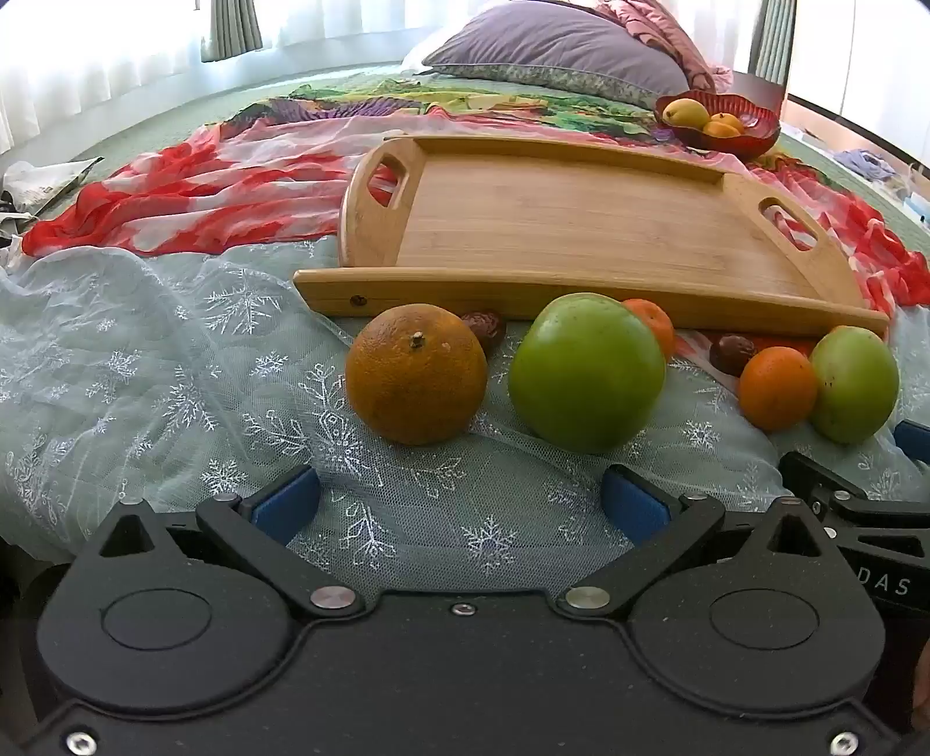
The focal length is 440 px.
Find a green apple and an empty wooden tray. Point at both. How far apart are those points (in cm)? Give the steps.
Green apple: at (587, 373), depth ~ 13.2 cm
Empty wooden tray: at (558, 227), depth ~ 27.4 cm
Gap across the image ~ 9.7 cm
Depth gap = 27.4 - 13.2 = 14.2 cm
Distance = sqrt(gap across the image**2 + depth gap**2) = sqrt(9.7**2 + 14.2**2) = 17.2 cm
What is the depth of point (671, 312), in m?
0.201
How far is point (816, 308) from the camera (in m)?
0.193
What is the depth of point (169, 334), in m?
0.201
